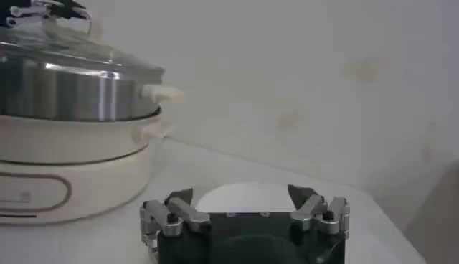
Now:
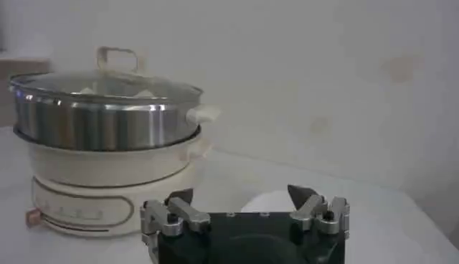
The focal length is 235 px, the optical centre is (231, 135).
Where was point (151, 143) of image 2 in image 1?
[101, 116]
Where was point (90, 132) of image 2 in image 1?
[22, 93]
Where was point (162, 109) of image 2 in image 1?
[116, 78]
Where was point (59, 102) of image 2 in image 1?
out of view
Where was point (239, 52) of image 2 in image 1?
[212, 43]
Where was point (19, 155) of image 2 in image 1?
out of view
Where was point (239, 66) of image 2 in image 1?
[211, 58]
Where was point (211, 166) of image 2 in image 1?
[174, 158]
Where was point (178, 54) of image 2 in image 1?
[147, 39]
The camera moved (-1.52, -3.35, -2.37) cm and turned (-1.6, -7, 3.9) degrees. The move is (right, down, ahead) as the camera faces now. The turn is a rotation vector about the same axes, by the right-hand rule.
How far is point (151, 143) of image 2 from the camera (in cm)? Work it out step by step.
In image 1: (101, 116)
Lens distortion: small
Without the rotation = (101, 116) rotated by (1.6, 7, -3.9) degrees = (135, 118)
Disparity in y = 118 - 143 = -25 px
Pixels from centre = 118 - 135 = -17 px
Depth = (focal length * move down - pixels from centre * move ahead) / disparity = (235 * (-3.35) - (-17) * (-2.37)) / (-25) = (-787.25 - 40.29) / (-25) = -827.54 / (-25) = 33.1 cm
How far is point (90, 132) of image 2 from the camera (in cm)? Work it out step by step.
In image 1: (22, 93)
Lens distortion: small
Without the rotation = (22, 93) rotated by (1.6, 7, -3.9) degrees = (66, 103)
Disparity in y = 103 - 132 = -29 px
Pixels from centre = 103 - 135 = -32 px
Depth = (focal length * move down - pixels from centre * move ahead) / disparity = (235 * (-3.35) - (-32) * (-2.37)) / (-29) = (-787.25 - 75.84) / (-29) = -863.09 / (-29) = 29.8 cm
